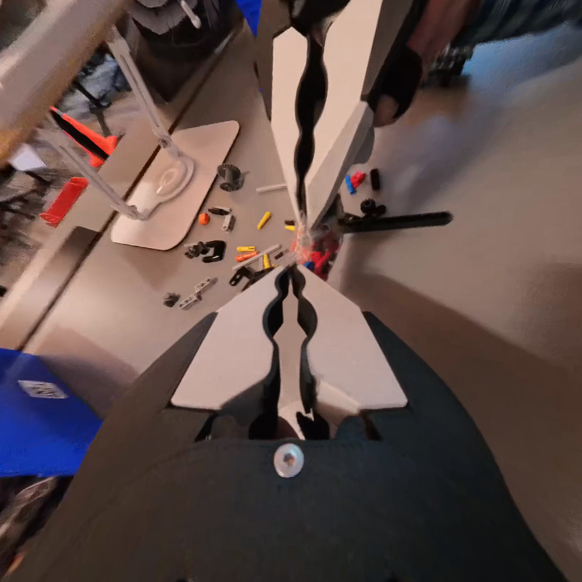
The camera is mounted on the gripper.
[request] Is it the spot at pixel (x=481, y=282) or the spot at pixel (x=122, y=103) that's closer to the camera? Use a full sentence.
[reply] Comparing the spot at pixel (x=481, y=282) and the spot at pixel (x=122, y=103), the smaller distance from the camera belongs to the spot at pixel (x=481, y=282).
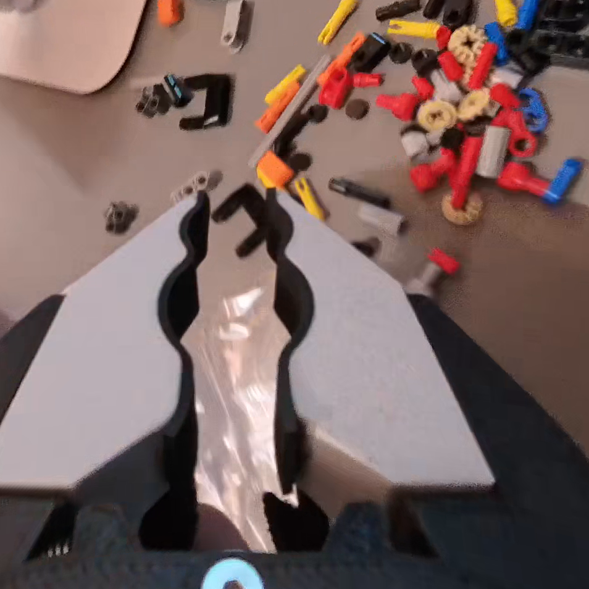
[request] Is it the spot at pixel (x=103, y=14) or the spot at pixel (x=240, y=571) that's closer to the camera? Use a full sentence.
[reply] Comparing the spot at pixel (x=103, y=14) and the spot at pixel (x=240, y=571), the smaller distance from the camera belongs to the spot at pixel (x=240, y=571).
